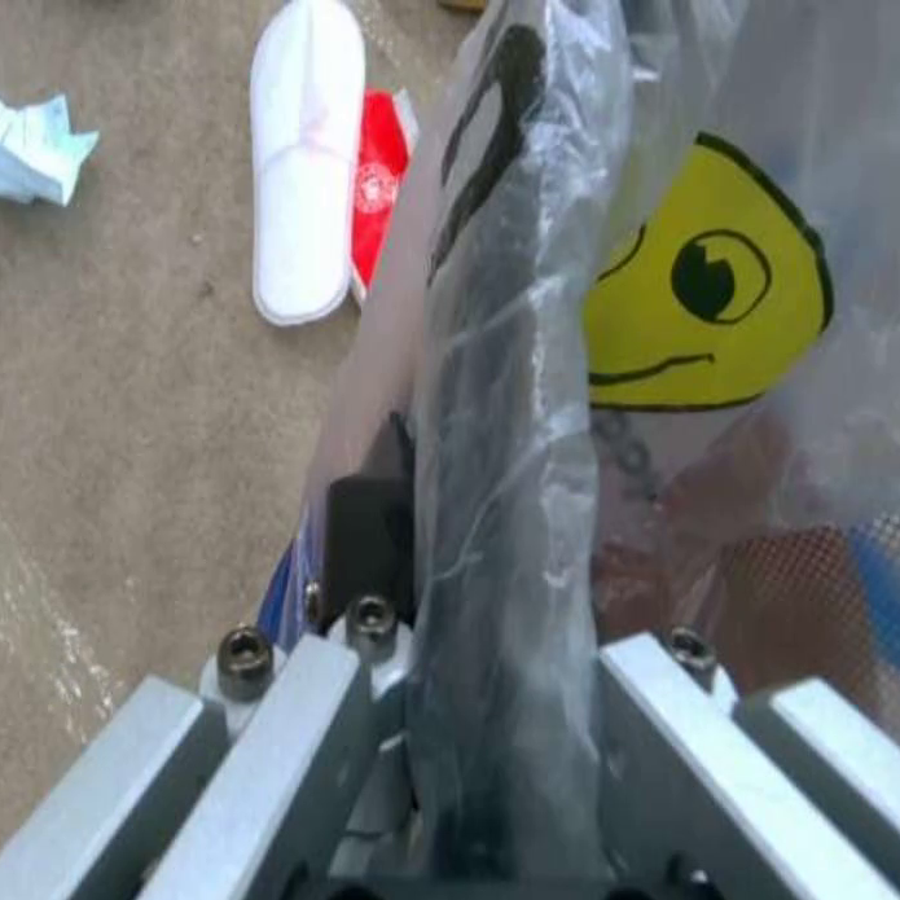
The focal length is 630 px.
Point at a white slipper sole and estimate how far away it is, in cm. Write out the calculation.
Location: (303, 225)
Opposite edges: (253, 163), (356, 163)
Size in the image = 356 - 253 = 103 px
Actual size ≈ 9.5 cm
Depth = focal length × actual size / size in the image = 630 × 9.5 / 103 = 58.1 cm
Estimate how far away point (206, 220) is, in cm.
56.0
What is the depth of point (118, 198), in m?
0.542
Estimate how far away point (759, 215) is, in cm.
13.5
